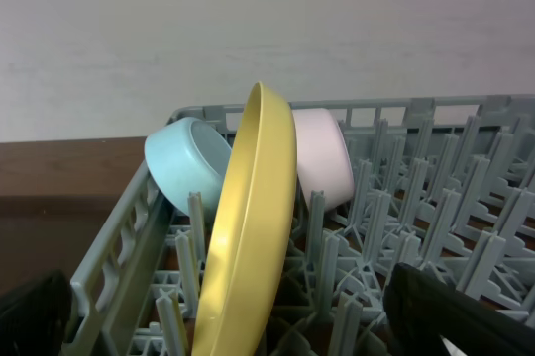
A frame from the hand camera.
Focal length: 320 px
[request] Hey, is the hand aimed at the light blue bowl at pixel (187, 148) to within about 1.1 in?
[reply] Nope
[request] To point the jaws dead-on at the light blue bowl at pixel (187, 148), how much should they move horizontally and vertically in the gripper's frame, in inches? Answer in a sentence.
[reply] It's 1.4 in left and 1.3 in down in the gripper's frame.
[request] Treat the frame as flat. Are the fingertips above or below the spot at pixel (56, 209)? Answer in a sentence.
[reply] The fingertips appear below the spot at pixel (56, 209) in the frame.
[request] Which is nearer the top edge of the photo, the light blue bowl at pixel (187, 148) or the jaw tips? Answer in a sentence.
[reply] The light blue bowl at pixel (187, 148) is nearer the top of the photo than the jaw tips.
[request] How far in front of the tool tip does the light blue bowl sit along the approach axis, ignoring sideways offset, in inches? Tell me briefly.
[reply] Around 8.7 in to go.
